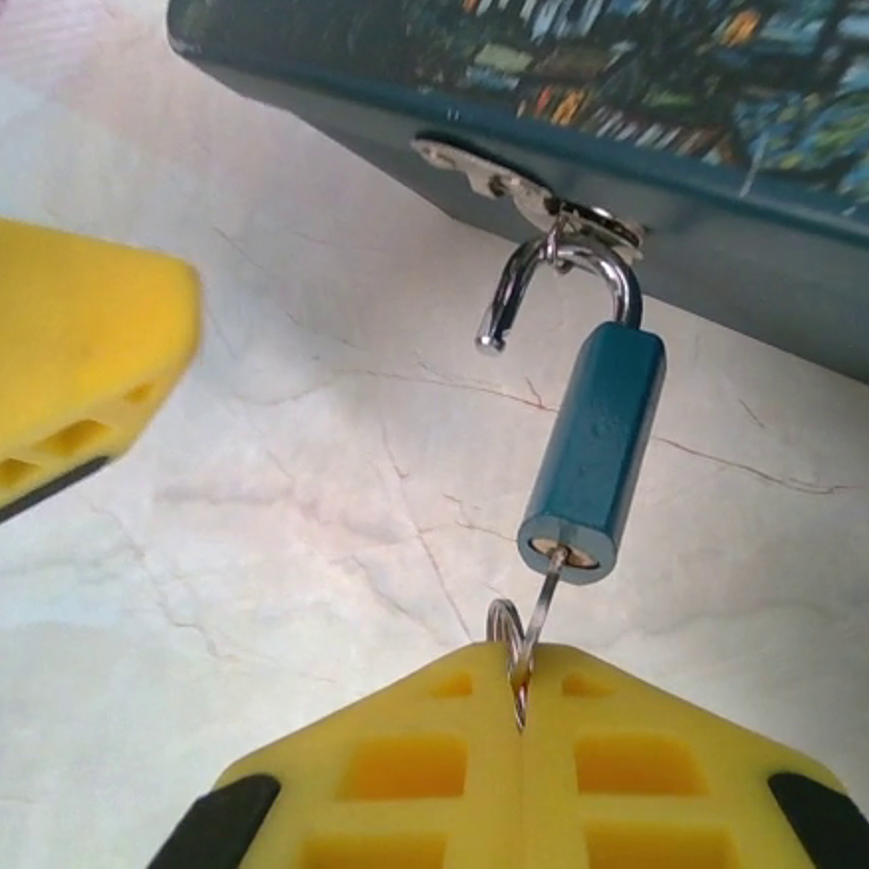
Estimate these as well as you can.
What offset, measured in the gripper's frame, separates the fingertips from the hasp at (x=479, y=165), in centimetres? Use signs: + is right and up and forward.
[-0.5, 5.5, 3.2]
